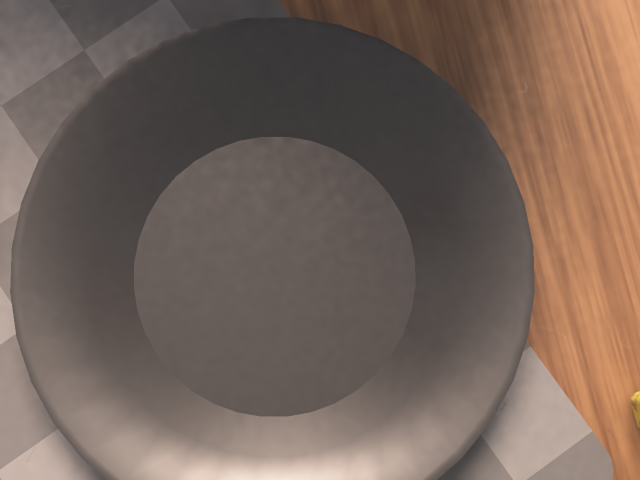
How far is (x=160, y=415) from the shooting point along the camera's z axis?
331mm

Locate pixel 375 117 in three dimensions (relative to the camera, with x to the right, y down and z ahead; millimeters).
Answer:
(18, -40, 343)

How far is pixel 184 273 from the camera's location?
1.125 ft

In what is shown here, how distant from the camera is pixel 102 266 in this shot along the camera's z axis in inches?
13.32

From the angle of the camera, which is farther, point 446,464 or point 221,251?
point 221,251

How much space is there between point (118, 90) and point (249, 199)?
5.4cm

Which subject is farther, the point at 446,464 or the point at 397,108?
the point at 397,108

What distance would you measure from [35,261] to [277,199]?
7.9cm

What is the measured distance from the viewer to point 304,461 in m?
0.328

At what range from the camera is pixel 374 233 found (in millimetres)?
345

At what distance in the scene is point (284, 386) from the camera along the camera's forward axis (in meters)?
0.338

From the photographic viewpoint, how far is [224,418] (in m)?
0.335

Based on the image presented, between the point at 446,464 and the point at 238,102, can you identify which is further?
the point at 238,102

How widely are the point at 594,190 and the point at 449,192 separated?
0.053 m

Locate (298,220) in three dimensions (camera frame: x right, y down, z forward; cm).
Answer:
(-0.7, -0.6, 34.5)

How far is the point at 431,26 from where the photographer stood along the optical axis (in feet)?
1.185

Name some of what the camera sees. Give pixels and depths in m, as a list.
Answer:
- plate (272,262): 0.344 m

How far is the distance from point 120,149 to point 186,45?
0.040 metres
